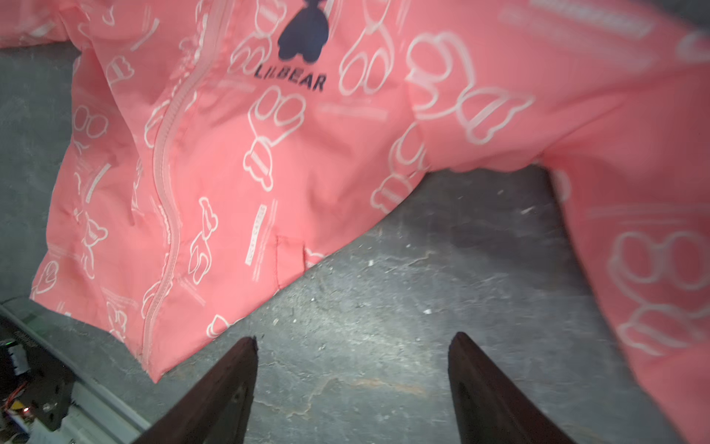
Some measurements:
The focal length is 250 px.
To crop the navy bear logo seen at (304, 36) out of the photo while keeping the pink jacket seen at (264, 119), which edge should you trim from: top or bottom?
top
Which side of the zipper seen at (218, 19) is its near side to the gripper, right or left, as the camera sees it?
right
